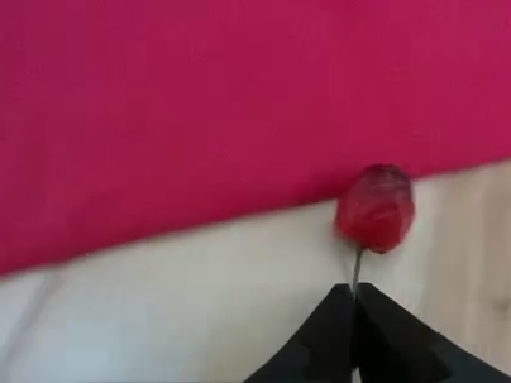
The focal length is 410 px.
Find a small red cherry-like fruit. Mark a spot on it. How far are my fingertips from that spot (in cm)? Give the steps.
Where the fingertips would meet: at (350, 303), depth ~ 11.0 cm
Small red cherry-like fruit: at (376, 207), depth ~ 10.1 cm
Ahead = object depth - fingertip depth = 10.1 - 11.0 = -0.9 cm
Right of the fingertips ~ 0.5 cm
Down from the fingertips ~ -2.5 cm
Distance = sqrt(ahead**2 + right**2 + down**2) = sqrt((-0.9)**2 + 0.5**2 + (-2.5)**2) = 2.7 cm
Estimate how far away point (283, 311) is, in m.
0.10
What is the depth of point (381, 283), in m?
0.11
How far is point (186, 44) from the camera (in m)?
0.12
